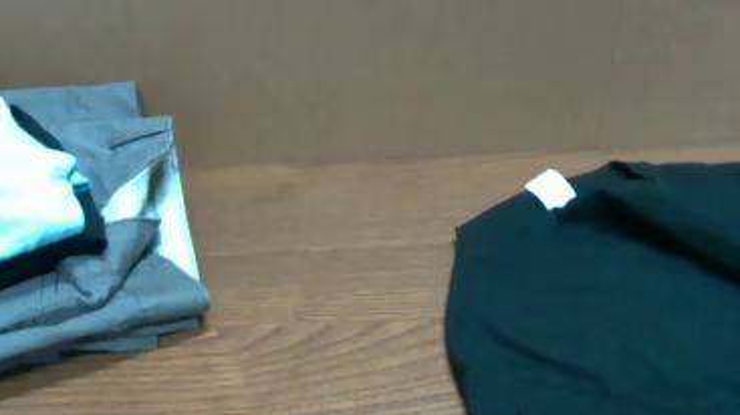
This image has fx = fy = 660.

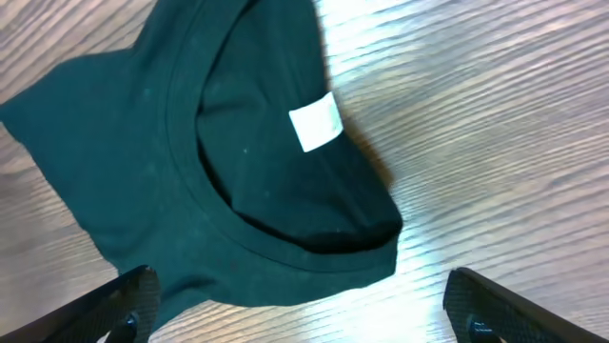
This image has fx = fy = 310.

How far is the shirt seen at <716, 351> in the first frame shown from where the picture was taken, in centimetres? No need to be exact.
36 cm, roughly.
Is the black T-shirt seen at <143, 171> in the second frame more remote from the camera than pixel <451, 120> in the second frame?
yes
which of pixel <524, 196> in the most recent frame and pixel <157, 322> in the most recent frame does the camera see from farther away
Pixel <157, 322> in the most recent frame, it's more distant.
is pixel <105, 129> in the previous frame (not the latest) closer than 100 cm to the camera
yes
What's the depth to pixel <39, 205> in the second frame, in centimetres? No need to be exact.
Around 29 cm.
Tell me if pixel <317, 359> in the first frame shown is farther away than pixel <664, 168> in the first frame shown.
no
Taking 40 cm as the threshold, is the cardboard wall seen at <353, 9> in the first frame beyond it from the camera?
yes
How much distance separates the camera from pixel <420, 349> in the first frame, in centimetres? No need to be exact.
Depth: 38 cm.
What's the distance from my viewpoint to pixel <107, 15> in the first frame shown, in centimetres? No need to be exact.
54 cm.
